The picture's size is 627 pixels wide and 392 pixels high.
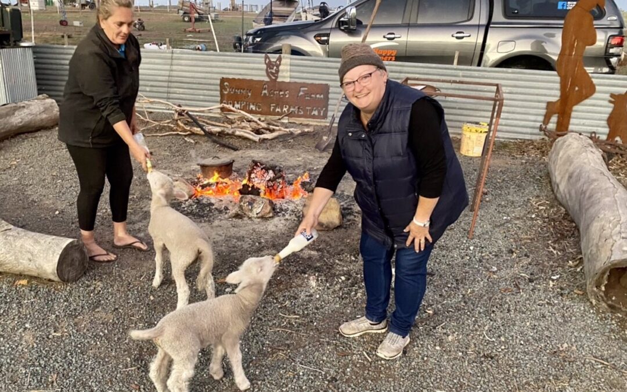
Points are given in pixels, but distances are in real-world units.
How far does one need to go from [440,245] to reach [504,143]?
4.51 metres

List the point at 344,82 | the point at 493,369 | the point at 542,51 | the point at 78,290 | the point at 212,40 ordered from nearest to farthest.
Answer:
the point at 344,82 < the point at 493,369 < the point at 78,290 < the point at 542,51 < the point at 212,40

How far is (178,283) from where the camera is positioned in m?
3.28

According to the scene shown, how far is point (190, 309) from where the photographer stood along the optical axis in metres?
2.50

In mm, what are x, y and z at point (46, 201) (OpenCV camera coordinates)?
(-3074, 67, 5230)

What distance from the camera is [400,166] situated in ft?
7.83

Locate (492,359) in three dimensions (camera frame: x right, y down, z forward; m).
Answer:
(1.21, 1.10, 3.07)

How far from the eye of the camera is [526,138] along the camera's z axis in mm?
8266

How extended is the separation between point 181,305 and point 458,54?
709 cm

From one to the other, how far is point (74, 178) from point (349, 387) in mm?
4776

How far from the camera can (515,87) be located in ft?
26.1

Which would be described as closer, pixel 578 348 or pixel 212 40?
pixel 578 348

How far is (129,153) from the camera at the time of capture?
3.92 m

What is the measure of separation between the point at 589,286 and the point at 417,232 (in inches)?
78.0

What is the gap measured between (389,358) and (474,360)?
0.57m

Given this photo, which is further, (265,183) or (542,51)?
(542,51)

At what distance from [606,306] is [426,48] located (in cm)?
624

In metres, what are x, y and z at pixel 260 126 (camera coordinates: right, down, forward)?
(-0.91, -1.21, 7.88)

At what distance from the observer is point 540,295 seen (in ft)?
12.4

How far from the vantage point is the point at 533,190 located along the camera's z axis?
600 cm

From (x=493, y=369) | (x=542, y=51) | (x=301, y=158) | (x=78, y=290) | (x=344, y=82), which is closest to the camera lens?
(x=344, y=82)

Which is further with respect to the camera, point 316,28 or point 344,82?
point 316,28

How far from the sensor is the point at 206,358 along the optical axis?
3008mm
